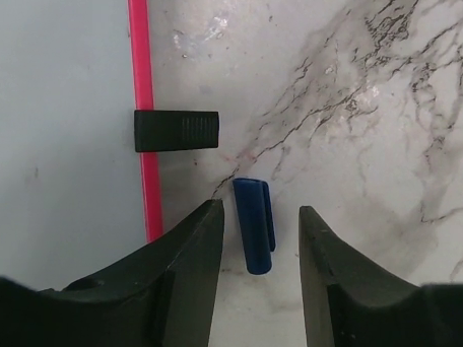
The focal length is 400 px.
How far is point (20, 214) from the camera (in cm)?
10.7
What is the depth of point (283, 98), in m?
0.165
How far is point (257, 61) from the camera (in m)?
0.159
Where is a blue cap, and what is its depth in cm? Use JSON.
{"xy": [254, 238], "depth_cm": 16.7}
